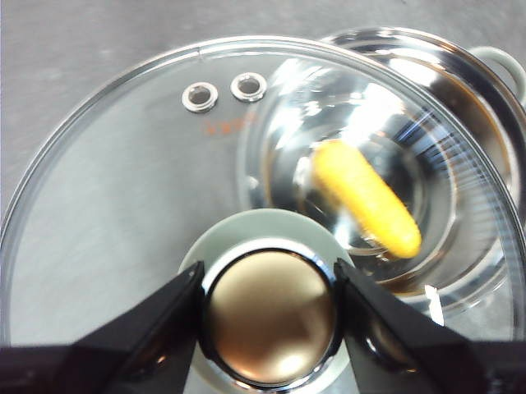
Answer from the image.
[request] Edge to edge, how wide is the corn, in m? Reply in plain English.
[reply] Maybe 0.038 m.
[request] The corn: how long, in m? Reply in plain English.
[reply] Looks like 0.125 m.
